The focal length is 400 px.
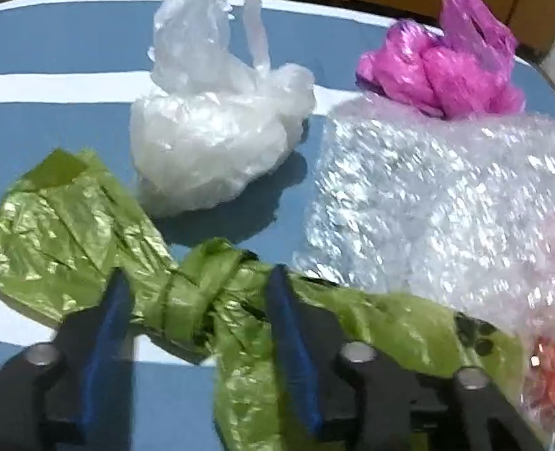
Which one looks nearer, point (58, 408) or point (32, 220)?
point (58, 408)

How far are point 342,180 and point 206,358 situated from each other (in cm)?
7.8

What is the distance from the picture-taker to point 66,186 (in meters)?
0.13

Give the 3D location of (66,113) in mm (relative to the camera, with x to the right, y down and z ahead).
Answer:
(-108, -57, 181)

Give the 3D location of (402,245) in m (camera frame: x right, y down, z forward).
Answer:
(0.041, 0.007, 0.127)

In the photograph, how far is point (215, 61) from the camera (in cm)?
13.8

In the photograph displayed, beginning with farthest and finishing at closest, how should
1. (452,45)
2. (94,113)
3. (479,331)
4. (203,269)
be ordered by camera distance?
1. (452,45)
2. (94,113)
3. (203,269)
4. (479,331)

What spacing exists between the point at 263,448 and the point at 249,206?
0.323 ft

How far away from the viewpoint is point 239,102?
137 millimetres

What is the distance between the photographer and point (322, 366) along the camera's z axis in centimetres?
8.3

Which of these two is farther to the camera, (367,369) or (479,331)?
(479,331)

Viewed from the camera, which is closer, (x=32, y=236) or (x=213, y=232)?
(x=32, y=236)

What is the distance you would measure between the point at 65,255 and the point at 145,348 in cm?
4.1

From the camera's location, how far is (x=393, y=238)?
130 millimetres

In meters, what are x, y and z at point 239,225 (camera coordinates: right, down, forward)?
(-0.015, 0.000, 0.162)

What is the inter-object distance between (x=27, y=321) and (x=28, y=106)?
0.414 feet

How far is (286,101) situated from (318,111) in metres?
0.07

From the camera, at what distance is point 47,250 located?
4.63 inches

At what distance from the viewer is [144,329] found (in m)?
0.13

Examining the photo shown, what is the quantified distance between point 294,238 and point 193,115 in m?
0.07

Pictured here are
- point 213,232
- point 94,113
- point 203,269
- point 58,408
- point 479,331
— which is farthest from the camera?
point 94,113

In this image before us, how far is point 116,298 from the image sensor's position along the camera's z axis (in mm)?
101

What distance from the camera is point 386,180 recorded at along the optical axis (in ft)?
0.45
